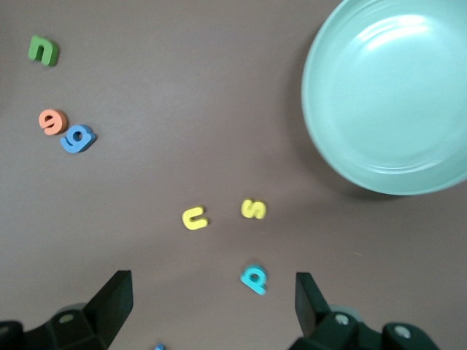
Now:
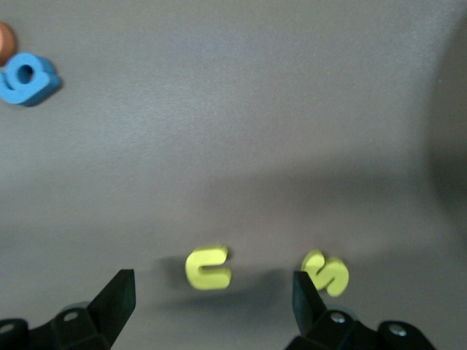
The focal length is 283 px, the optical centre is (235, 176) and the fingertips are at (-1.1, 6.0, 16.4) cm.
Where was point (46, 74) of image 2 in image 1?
[88, 134]
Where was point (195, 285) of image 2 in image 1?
[189, 227]
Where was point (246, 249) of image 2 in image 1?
[212, 204]
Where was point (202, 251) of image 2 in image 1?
[190, 210]
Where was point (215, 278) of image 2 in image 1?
[199, 222]
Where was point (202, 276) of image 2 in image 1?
[192, 222]
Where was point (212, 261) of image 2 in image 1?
[196, 214]
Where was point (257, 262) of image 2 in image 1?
[219, 210]
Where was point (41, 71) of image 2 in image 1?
[86, 132]
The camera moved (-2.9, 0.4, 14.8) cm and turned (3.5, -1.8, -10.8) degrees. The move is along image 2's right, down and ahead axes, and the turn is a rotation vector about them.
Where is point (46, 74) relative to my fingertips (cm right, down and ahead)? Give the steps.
Match in image 1: (88, 134)
Lens distortion: small
Without the rotation = (88, 134) rotated by (-3.5, 1.8, 10.8) degrees = (109, 127)
Disparity in x = 109 − 46 = 63 px
Pixels from centre = 109 − 235 = -126 px
Depth = (focal length × move right − pixels from centre × move ahead) ÷ disparity = (283 × (-2.9) − (-126) × 14.8) ÷ 63 = (-820.7 − (-1864.8)) ÷ 63 = 1044.1 ÷ 63 = 16.6 cm
Right of the camera ≈ -11.3 cm
Down from the camera ≈ -6.0 cm
Offset = (right, down, depth) − fingertips = (-11.3, -6.0, 16.6) − (-1.1, 6.0, 16.4) = (-10.2, -12.0, 0.2) cm
Between the fingers? no
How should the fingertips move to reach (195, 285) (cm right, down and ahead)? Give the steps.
Match in image 1: (189, 227)
Lens distortion: small
Without the rotation = (189, 227) rotated by (-3.5, 1.8, 10.8) degrees = (187, 236)
Disparity in y = 236 − 285 = -49 px
Pixels from centre = 236 − 176 = 60 px
Depth = (focal length × move down − pixels from centre × move ahead) ÷ disparity = (283 × 0.4 − 60 × 14.8) ÷ (-49) = (113.2 − 888) ÷ (-49) = -774.8 ÷ (-49) = 15.8 cm
Right of the camera = (x − centre x) × depth ÷ focal length = (195 − 235) × 15.8 ÷ 283 = -2.2 cm
Down from the camera = (y − centre y) × depth ÷ focal length = (285 − 176) × 15.8 ÷ 283 = 6.1 cm
Offset = (right, down, depth) − fingertips = (-2.2, 6.1, 15.8) − (-1.1, 6.0, 16.4) = (-1.1, 0.1, -0.6) cm
Between the fingers? yes
